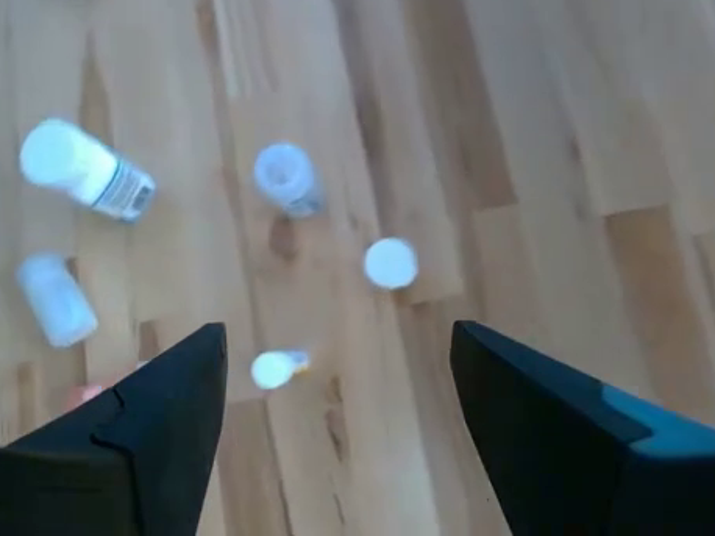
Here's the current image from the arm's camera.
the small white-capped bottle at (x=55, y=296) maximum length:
67 mm
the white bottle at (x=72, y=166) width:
37 mm
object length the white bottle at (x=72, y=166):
88 mm
